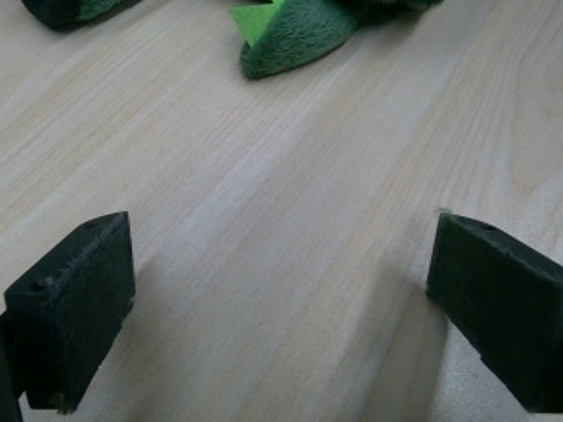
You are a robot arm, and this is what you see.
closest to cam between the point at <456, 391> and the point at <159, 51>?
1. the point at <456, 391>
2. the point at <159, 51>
1
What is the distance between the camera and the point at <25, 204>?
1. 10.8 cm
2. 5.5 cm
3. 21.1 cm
1
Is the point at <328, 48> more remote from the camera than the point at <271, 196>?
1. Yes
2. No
1
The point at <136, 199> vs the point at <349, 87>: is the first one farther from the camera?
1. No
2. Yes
1
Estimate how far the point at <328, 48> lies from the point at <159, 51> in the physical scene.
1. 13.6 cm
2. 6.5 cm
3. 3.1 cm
2
